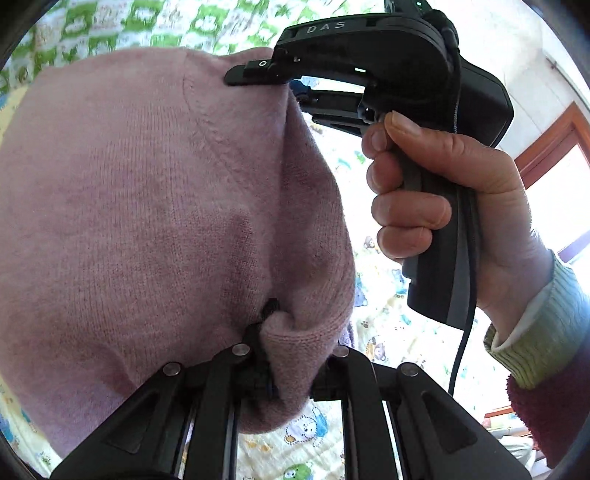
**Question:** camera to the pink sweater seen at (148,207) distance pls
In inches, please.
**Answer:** 3.1 inches

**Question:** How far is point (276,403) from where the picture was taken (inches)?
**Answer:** 2.7 inches

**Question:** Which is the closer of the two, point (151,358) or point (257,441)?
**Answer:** point (151,358)

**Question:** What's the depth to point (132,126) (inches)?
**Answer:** 3.1 inches

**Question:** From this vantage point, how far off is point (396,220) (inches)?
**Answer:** 3.6 inches

